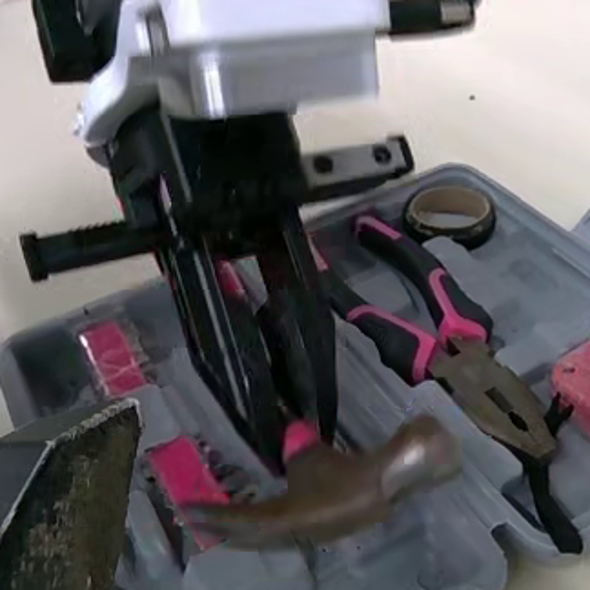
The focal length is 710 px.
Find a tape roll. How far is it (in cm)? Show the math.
Location: (439, 212)
Endpoints: (405, 208), (494, 221)
Size in pixels = √((494 - 405)² + (221 - 208)²) = 90 px
Actual size ≈ 4.3 cm
Depth = focal length × actual size / size in pixels = 710 × 4.3 / 90 = 33.9 cm
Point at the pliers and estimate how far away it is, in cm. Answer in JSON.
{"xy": [456, 357], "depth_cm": 27.7}
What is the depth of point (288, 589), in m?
0.22
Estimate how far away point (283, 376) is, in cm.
22.1
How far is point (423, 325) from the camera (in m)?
0.31
